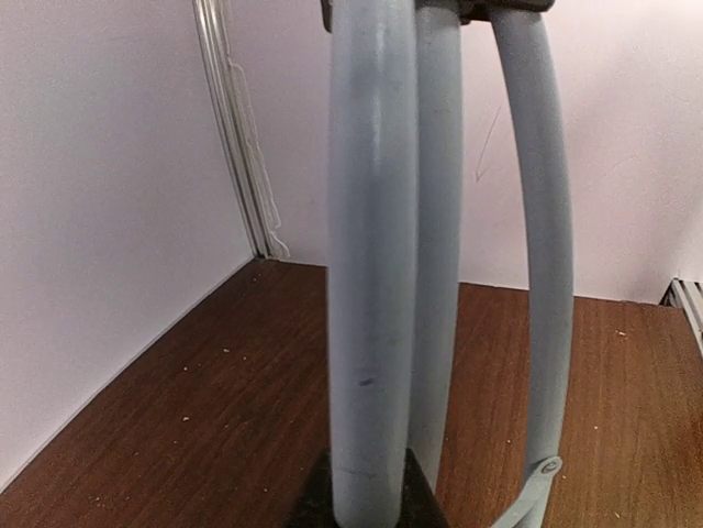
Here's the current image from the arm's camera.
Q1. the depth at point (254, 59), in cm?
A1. 52 centimetres.

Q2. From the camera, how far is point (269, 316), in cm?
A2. Looks like 50 centimetres.

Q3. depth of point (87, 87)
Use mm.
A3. 356 millimetres.

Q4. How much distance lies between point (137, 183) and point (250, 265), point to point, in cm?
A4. About 25 centimetres apart.

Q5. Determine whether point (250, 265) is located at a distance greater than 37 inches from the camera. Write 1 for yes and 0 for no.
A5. 0

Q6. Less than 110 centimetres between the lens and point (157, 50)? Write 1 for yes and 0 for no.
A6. 1

